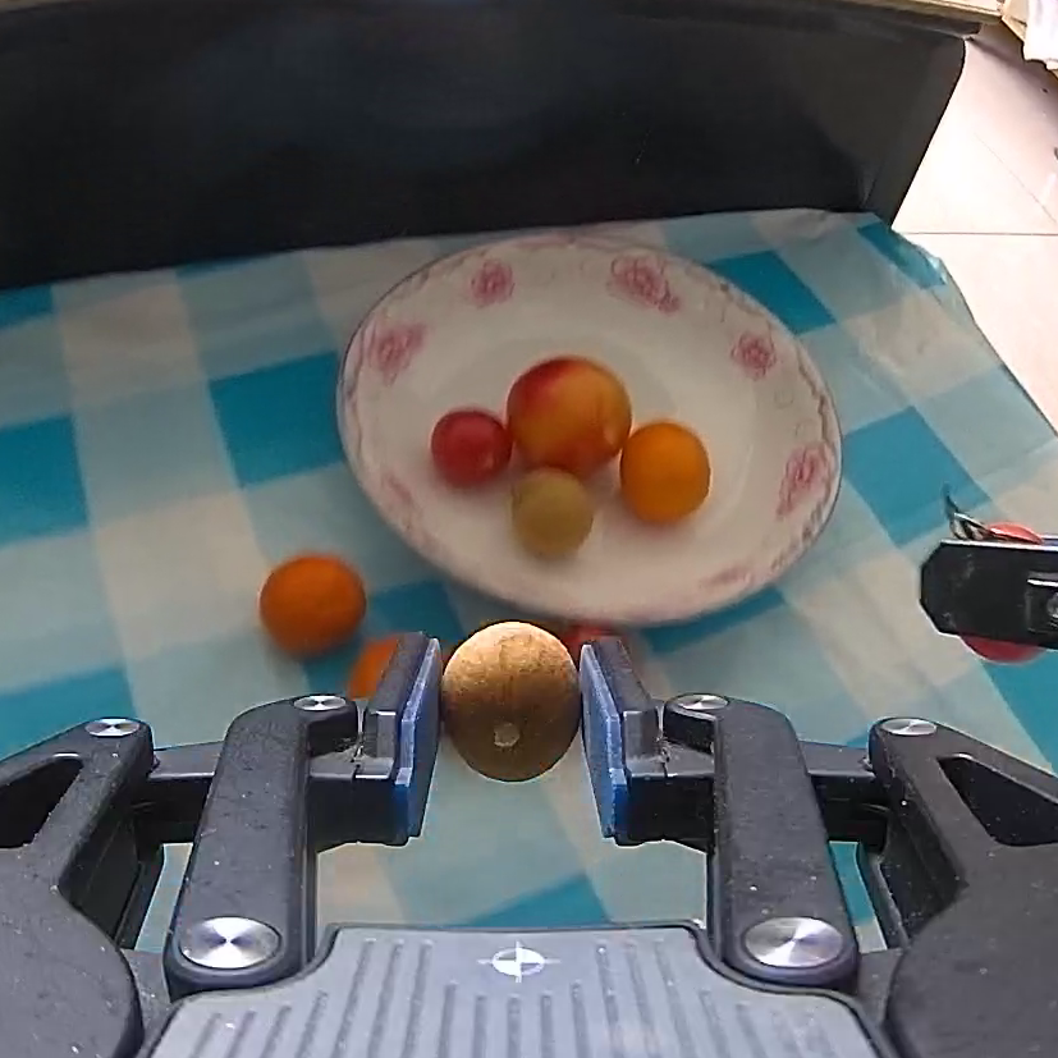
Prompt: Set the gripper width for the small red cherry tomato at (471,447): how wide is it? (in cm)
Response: approximately 2.8 centimeters

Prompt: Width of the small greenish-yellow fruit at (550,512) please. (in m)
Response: approximately 0.028 meters

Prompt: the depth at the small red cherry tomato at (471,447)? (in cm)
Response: approximately 32.7 centimeters

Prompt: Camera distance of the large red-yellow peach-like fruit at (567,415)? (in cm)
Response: approximately 32.4 centimeters

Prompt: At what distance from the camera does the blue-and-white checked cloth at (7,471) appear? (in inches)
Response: approximately 12.7 inches

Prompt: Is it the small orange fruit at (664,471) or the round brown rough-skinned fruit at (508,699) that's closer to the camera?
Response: the round brown rough-skinned fruit

